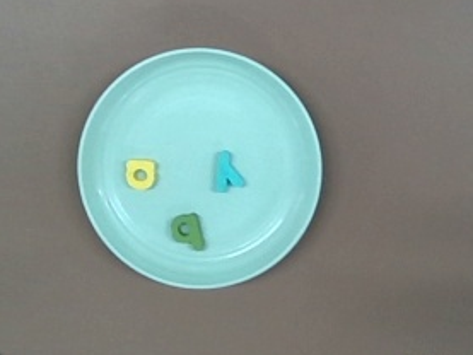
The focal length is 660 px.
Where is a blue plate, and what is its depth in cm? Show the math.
Location: (227, 132)
Edges: (79, 168), (321, 168)
Size in pixels = 321 - 79 = 242 px
True size ≈ 19.8 cm
Depth = focal length * true size / size in pixels = 660 * 19.8 / 242 = 54.0 cm
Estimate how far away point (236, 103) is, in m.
0.548
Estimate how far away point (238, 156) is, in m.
0.554
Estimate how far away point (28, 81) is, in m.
0.560
